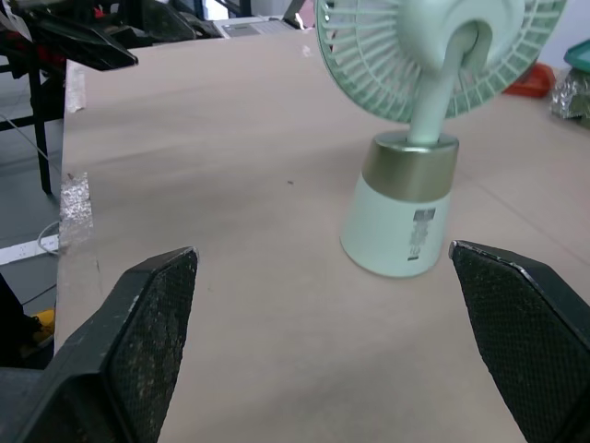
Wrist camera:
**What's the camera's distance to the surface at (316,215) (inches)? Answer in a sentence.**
In this image, the depth of the surface at (316,215) is roughly 12.6 in.

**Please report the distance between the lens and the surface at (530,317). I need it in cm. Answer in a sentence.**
The distance between the lens and the surface at (530,317) is 6.9 cm.

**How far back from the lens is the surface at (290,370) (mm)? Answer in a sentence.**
From the viewpoint of this photo, the surface at (290,370) is 214 mm away.

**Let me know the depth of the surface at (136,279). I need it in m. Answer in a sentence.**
The range from the camera to the surface at (136,279) is 0.073 m.

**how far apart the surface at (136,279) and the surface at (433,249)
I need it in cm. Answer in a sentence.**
A string stretched from the surface at (136,279) to the surface at (433,249) would measure 23.3 cm.

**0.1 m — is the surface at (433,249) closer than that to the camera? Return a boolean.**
False

